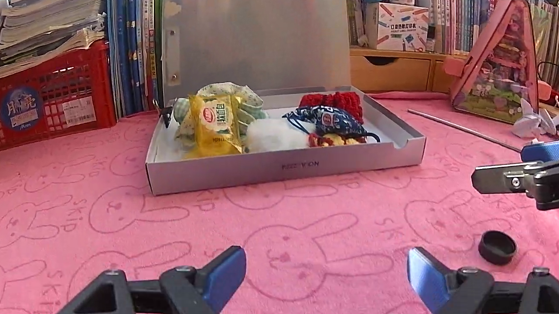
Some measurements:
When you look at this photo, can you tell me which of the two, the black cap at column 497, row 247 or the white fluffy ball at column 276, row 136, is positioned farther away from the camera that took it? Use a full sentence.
Of the black cap at column 497, row 247 and the white fluffy ball at column 276, row 136, the one farther from the camera is the white fluffy ball.
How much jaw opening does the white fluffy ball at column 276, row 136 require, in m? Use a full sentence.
A gripper closing on the white fluffy ball at column 276, row 136 needs an opening of about 0.060 m.
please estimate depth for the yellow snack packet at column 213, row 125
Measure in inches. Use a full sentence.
The yellow snack packet at column 213, row 125 has a depth from the camera of 12.4 in.
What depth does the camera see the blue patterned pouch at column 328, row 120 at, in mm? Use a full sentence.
The distance between the lens and the blue patterned pouch at column 328, row 120 is 360 mm.
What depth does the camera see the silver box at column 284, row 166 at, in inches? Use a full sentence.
The silver box at column 284, row 166 lies at roughly 12.5 in from the camera.
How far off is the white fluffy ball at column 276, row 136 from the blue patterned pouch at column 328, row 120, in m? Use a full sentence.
The distance from the blue patterned pouch at column 328, row 120 to the white fluffy ball at column 276, row 136 is 0.065 m.
